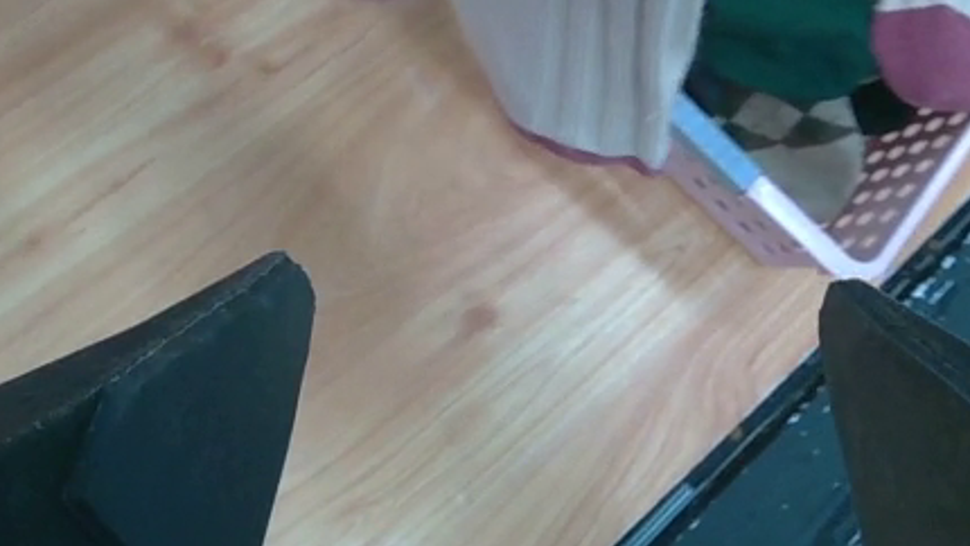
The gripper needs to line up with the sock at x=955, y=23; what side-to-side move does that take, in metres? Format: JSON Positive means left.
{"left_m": -0.158}
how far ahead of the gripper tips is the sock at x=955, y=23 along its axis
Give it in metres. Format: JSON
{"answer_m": 0.223}
